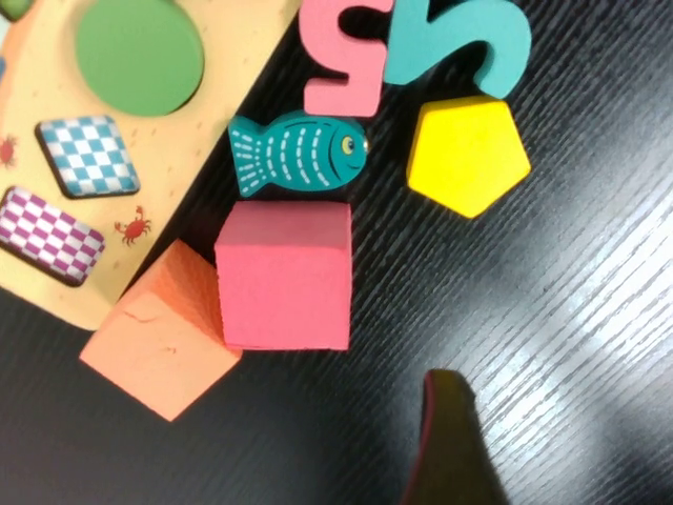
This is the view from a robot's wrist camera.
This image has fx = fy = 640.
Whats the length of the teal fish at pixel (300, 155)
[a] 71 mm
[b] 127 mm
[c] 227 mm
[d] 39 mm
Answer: [d]
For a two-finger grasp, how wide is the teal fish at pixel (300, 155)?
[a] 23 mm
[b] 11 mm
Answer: [a]
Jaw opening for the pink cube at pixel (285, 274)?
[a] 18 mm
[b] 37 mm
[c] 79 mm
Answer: [b]
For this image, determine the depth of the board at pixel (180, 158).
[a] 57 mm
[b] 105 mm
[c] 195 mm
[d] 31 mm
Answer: [c]
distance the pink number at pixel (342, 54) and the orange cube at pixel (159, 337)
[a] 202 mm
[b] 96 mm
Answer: [b]
